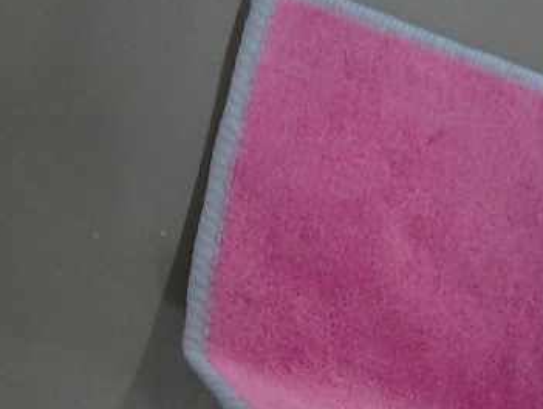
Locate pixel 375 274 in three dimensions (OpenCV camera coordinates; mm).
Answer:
(36, 24, 247)

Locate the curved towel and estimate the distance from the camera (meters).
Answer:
[488, 302], 0.263 meters

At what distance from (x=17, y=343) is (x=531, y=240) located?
18.4 cm

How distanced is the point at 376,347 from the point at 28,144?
0.427 feet

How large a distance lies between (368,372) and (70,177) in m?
0.12

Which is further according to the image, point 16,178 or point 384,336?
point 384,336

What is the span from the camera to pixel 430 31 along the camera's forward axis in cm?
25.6

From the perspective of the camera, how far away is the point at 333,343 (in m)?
0.24

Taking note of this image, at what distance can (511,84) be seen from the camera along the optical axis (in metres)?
0.27

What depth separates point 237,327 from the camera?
0.762ft

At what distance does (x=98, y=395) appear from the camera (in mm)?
222

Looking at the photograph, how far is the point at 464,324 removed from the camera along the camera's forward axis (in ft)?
0.85

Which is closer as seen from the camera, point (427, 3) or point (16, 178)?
point (16, 178)

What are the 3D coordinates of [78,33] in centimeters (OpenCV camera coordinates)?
(-5.6, -5.0, 21.9)

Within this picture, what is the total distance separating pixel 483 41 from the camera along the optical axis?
0.26 m

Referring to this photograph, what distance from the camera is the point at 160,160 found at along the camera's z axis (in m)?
0.23

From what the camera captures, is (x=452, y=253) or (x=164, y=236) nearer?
(x=164, y=236)
